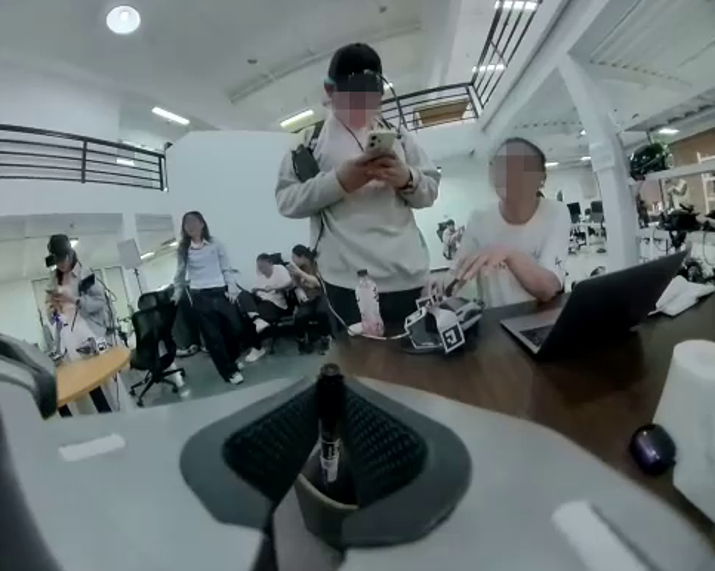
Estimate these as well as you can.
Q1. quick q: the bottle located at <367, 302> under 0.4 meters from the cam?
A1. no

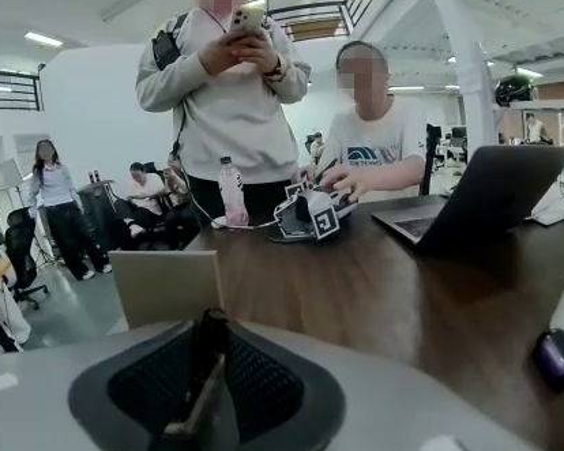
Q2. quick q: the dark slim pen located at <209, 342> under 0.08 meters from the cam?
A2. no

